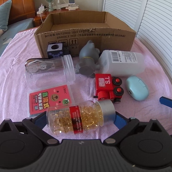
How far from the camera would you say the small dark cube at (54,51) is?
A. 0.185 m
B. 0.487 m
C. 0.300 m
A. 0.185 m
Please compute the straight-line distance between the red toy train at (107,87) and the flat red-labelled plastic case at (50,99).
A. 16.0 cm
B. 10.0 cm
B. 10.0 cm
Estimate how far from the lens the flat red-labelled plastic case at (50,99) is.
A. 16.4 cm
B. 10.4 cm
A. 16.4 cm
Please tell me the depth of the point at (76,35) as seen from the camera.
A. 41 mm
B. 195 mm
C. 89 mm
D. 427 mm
B. 195 mm
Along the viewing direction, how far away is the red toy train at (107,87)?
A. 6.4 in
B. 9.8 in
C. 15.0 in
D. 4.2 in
A. 6.4 in
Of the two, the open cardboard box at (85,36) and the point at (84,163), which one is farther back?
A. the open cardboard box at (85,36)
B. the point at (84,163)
A. the open cardboard box at (85,36)
